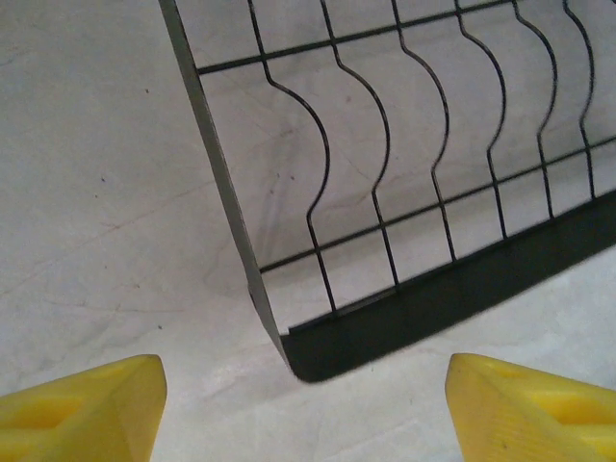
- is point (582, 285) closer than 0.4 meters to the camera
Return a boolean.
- true
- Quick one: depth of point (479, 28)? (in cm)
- It's roughly 22.0 centimeters from the lens.
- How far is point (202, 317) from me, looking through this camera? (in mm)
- 191 millimeters, roughly.
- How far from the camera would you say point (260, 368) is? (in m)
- 0.203 meters from the camera.
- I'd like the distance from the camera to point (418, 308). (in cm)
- Roughly 16.7 centimeters from the viewpoint.
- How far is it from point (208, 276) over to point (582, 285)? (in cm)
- About 25.9 centimeters, straight-line.
